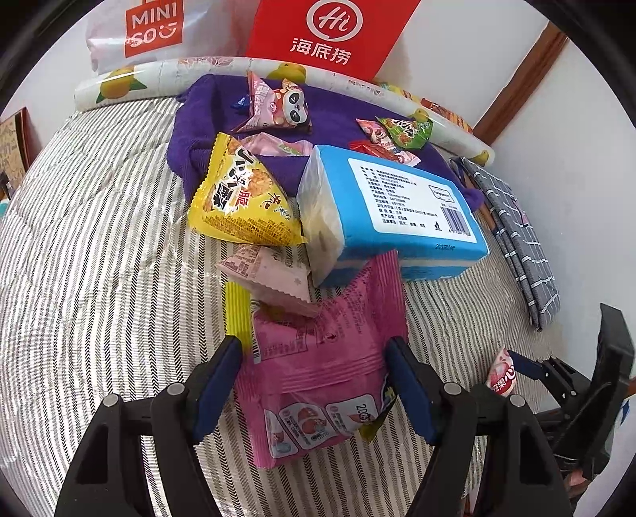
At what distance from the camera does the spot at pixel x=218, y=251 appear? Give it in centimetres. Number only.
15.9

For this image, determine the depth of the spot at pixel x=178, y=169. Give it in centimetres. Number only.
14.1

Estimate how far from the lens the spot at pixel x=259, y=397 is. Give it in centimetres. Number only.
9.9

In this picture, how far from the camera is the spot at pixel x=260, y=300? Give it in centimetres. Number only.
11.9

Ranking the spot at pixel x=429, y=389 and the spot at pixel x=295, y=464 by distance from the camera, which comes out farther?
spot at pixel x=295, y=464

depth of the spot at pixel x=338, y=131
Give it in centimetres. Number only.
28.5

